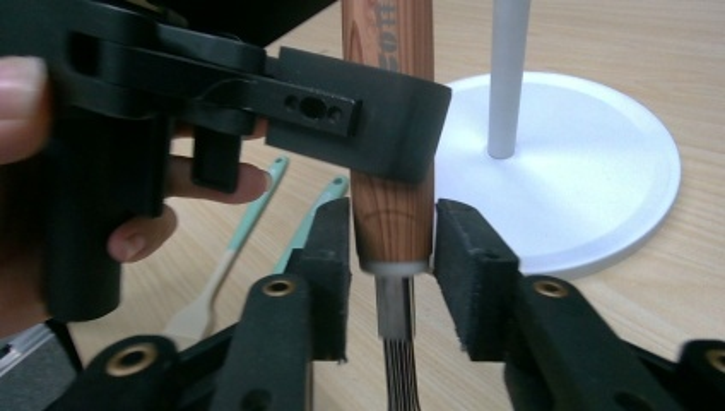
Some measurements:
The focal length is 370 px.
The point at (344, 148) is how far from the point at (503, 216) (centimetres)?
about 17.5 centimetres

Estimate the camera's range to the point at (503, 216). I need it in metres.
about 0.235 metres

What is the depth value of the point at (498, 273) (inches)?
about 2.8 inches

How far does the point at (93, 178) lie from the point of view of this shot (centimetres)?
about 12.6 centimetres

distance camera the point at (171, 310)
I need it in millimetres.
about 264 millimetres

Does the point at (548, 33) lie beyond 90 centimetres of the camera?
no

